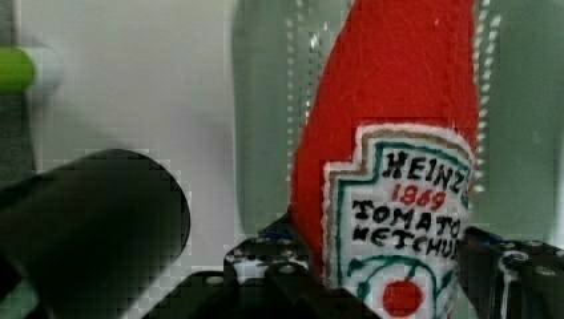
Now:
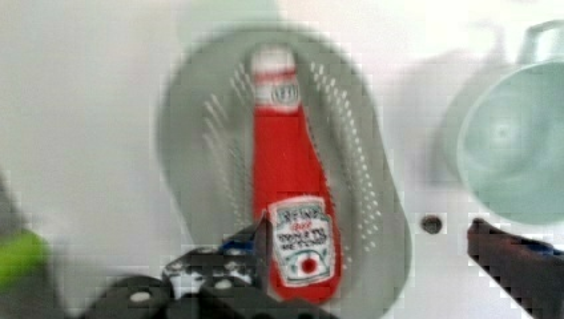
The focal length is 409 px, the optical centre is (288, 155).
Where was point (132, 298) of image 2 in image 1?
on the gripper
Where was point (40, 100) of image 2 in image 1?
out of view
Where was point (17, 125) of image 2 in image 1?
out of view
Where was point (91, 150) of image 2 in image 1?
out of view
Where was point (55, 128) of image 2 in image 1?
out of view
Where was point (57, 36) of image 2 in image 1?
out of view
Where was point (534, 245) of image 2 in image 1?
on the gripper
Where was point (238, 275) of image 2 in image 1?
on the gripper
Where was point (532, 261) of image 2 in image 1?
on the gripper
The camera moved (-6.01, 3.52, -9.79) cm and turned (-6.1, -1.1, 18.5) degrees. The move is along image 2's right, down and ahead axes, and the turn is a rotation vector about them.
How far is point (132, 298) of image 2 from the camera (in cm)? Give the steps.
Same point in image 1: it moves with the camera, so can't triangulate
Estimated depth ≈ 9.5 cm
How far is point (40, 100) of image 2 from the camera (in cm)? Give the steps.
Same point in image 1: out of view, so can't triangulate
Estimated depth ≈ 36.5 cm
